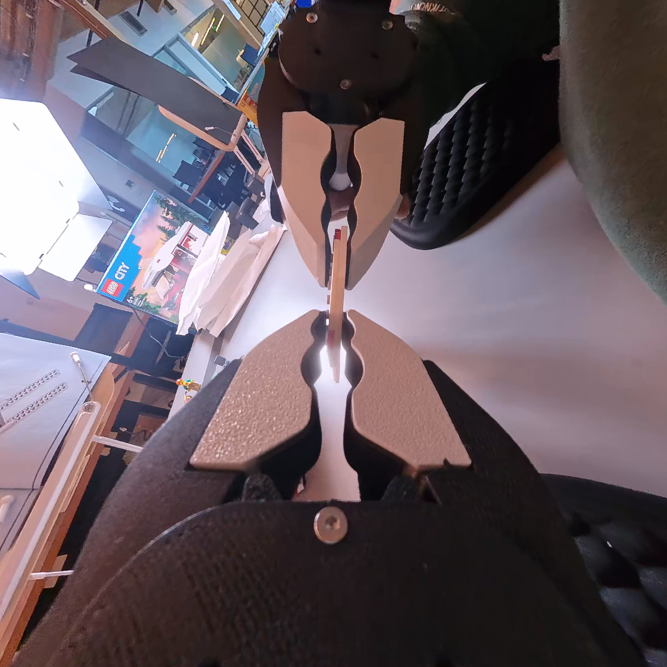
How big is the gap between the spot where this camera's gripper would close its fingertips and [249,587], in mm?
113

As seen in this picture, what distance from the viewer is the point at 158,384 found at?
74.84 inches

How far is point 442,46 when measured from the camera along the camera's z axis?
8.03 inches

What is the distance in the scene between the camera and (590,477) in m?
0.135

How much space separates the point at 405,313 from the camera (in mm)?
260

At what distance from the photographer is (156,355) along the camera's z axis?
6.058ft

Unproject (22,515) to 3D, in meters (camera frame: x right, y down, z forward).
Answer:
(-0.321, 0.187, 0.289)

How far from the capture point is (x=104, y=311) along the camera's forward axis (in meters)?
2.176

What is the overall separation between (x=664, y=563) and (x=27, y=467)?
50.0 cm

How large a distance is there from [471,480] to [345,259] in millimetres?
106

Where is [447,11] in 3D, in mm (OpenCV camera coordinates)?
(81, -230, 199)

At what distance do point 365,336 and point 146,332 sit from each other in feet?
6.706

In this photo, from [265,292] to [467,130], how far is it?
375 millimetres

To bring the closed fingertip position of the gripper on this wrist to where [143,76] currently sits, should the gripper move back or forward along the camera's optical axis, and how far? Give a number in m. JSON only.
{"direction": "forward", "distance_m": 0.744}

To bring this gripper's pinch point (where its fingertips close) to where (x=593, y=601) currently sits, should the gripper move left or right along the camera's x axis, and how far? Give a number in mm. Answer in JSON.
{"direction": "right", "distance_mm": 42}

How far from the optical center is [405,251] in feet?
0.964

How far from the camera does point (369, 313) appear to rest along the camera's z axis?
295mm

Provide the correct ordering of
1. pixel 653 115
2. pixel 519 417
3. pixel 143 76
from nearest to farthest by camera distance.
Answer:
pixel 653 115 → pixel 519 417 → pixel 143 76

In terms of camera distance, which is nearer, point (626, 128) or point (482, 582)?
point (482, 582)

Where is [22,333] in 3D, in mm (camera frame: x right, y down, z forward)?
(-1304, -1, 1171)

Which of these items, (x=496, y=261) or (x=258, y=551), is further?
(x=496, y=261)

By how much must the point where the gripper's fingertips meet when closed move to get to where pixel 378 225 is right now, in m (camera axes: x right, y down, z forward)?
(0.023, -0.046, -0.001)

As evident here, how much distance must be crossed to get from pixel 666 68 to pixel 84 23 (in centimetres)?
625.4

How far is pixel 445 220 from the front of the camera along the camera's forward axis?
0.808 feet

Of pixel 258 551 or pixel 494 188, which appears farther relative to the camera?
pixel 494 188

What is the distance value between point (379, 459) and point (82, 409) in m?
0.443

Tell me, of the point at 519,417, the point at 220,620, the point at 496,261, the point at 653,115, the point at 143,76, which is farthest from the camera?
the point at 143,76
